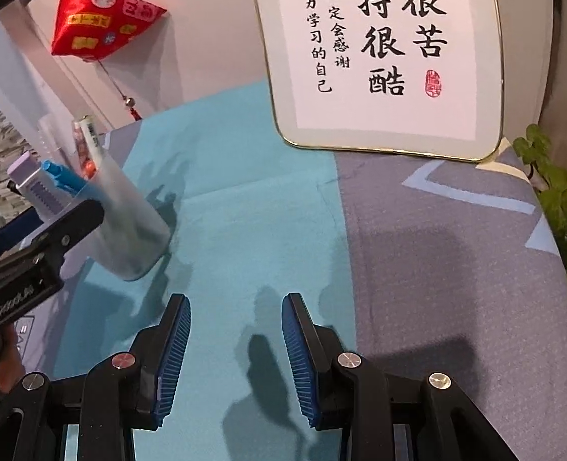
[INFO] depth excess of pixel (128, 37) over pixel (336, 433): 28.2 cm.
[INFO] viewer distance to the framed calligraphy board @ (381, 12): 17.7 cm.
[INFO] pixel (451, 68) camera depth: 17.9 cm.
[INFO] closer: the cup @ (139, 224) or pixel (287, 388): Pixel (287, 388).
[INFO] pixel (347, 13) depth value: 18.8 cm.
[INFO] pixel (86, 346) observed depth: 21.0 cm.
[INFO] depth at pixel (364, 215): 21.4 cm.
